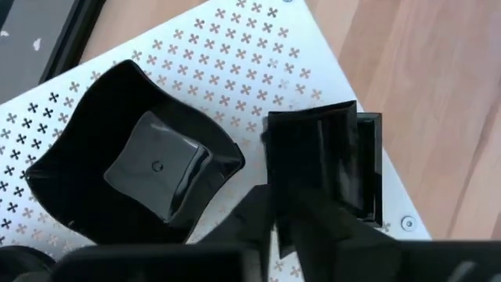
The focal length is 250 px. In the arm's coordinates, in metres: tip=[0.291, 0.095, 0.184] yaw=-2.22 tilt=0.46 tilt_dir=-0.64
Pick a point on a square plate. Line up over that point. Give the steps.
Square plate: pixel (325, 160)
Where the gripper would land: (269, 182)
Offset right in the picture ~ 0.031 m
Offset up in the picture ~ 0.014 m
Picture right, in the arm's axes = (cos(yaw), sin(yaw)) = (cos(-2.22), sin(-2.22)) = (-0.605, -0.797)
Picture up, in the arm's axes = (-sin(yaw), cos(yaw)) = (0.797, -0.605)
Move = offset right * picture right + offset up * picture up = 0.031 * (-0.605, -0.797) + 0.014 * (0.797, -0.605) = (-0.008, -0.033) m
Target = tip + move = (0.291, 0.095) + (-0.008, -0.033) = (0.283, 0.062) m
Length of the move = sqrt((-0.008)**2 + (-0.033)**2) = 0.034 m
Lined up already (within 0.02 m)? 0.034 >= 0.02, so no
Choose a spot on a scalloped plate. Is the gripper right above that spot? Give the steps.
Scalloped plate: pixel (134, 169)
Where the gripper would land: (269, 182)
Offset right in the picture ~ -0.086 m
Offset up in the picture ~ 0.009 m
Picture right, in the arm's axes = (cos(yaw), sin(yaw)) = (cos(-2.22), sin(-2.22)) = (-0.605, -0.797)
Picture up, in the arm's axes = (-sin(yaw), cos(yaw)) = (0.797, -0.605)
Move = offset right * picture right + offset up * picture up = -0.086 * (-0.605, -0.797) + 0.009 * (0.797, -0.605) = (0.059, 0.063) m
Target = tip + move = (0.291, 0.095) + (0.059, 0.063) = (0.350, 0.158) m
Length of the move = sqrt(0.059**2 + 0.063**2) = 0.086 m
Lined up (within 0.02 m)? 0.086 >= 0.02, so no
